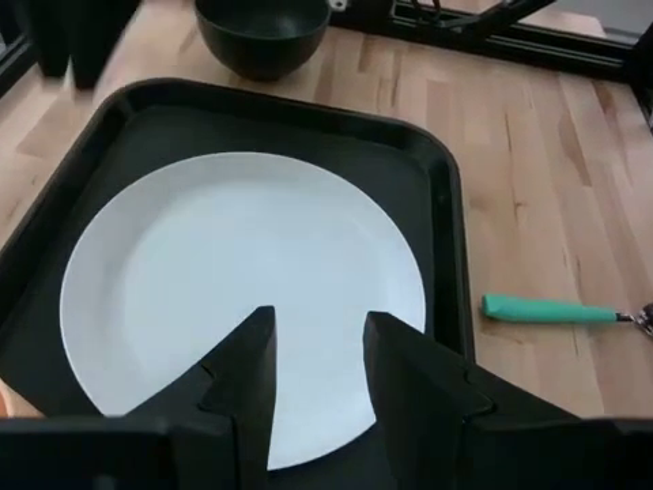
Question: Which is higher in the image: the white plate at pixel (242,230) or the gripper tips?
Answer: the white plate at pixel (242,230)

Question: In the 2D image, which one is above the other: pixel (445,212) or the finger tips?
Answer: pixel (445,212)

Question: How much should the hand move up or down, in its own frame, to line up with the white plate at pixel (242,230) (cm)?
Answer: down: 5.7

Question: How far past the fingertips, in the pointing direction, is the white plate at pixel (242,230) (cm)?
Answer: 26.0

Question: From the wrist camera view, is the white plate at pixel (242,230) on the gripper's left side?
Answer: yes

